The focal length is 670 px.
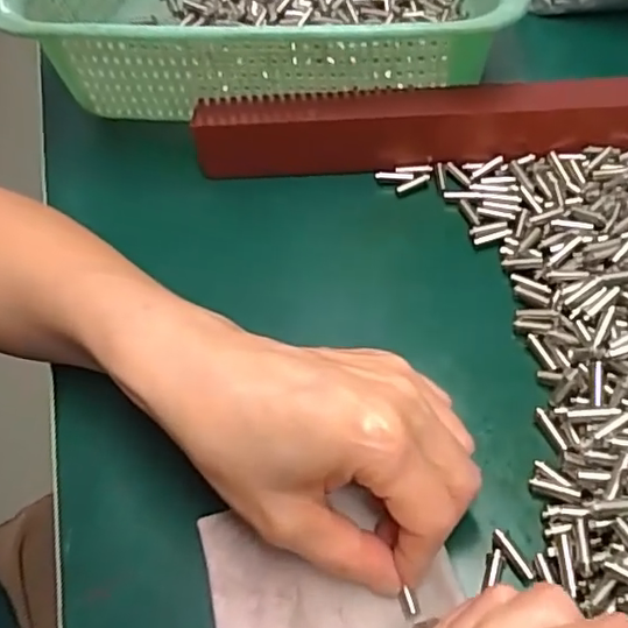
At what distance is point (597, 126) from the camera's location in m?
0.351

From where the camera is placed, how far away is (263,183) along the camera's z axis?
0.396 metres

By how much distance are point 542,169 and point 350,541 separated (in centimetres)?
23.6

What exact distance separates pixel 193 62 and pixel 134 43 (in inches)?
1.19

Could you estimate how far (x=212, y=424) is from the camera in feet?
0.710

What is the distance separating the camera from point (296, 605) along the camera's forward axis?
0.244 metres

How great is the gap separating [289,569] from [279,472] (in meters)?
0.059

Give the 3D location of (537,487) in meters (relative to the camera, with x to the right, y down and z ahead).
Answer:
(0.089, 0.068, 0.255)

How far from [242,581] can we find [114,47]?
275mm

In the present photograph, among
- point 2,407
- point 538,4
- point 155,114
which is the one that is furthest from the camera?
point 2,407

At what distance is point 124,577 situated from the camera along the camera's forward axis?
265 mm

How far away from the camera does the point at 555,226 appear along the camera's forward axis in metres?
0.333

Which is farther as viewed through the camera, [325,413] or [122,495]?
[122,495]

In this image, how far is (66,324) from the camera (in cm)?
26.4

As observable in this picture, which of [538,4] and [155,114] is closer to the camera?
[155,114]

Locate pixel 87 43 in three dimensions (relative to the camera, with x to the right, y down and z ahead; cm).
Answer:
(-11.5, -14.1, 36.4)

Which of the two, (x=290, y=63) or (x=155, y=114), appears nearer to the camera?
(x=290, y=63)

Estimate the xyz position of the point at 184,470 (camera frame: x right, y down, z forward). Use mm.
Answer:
(-51, 64, 282)

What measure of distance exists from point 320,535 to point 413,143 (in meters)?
0.234

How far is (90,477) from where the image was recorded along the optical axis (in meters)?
0.290

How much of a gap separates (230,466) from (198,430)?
1.5cm

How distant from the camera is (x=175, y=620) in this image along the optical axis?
0.824 ft

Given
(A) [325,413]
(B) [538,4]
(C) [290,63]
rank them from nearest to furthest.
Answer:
(A) [325,413] < (C) [290,63] < (B) [538,4]
